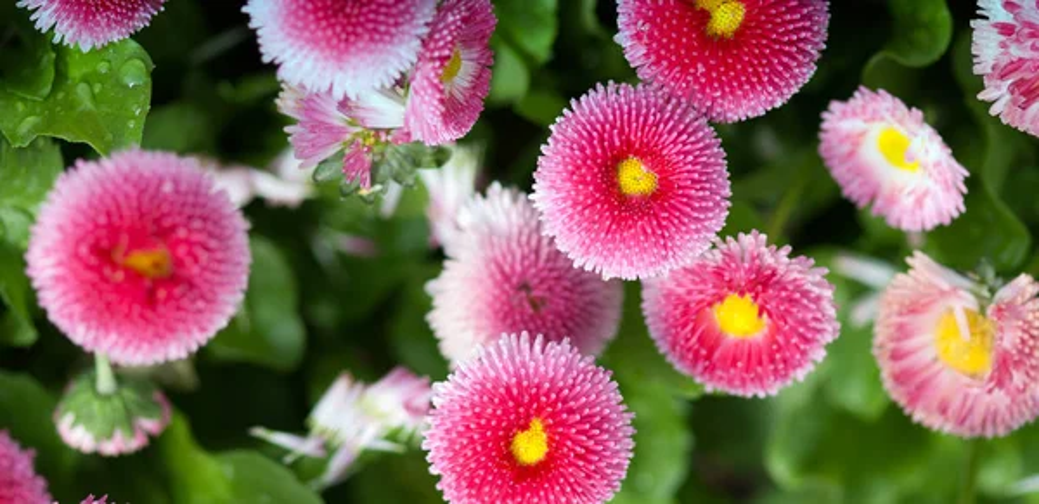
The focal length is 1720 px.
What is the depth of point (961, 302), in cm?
30.2
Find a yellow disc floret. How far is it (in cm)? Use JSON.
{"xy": [965, 345], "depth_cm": 30.5}
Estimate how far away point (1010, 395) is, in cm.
30.2
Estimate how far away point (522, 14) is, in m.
0.324
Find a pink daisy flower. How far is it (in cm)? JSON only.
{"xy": [139, 257], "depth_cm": 28.9}
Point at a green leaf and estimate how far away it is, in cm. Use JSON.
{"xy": [265, 316], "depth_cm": 36.4}
